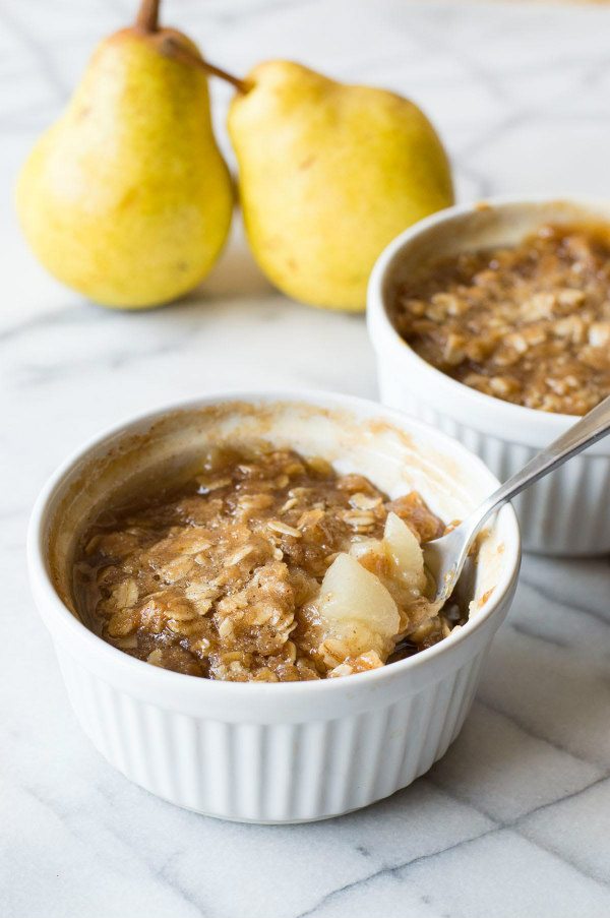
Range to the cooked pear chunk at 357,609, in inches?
Roughly 14.8 in from the viewpoint.
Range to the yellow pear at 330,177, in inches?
Roughly 19.6 in from the viewpoint.
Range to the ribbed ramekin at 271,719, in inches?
Roughly 13.9 in from the viewpoint.
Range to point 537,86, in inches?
Roughly 26.1 in from the viewpoint.
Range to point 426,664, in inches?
Roughly 14.0 in from the viewpoint.
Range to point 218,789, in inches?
Roughly 14.5 in from the viewpoint.
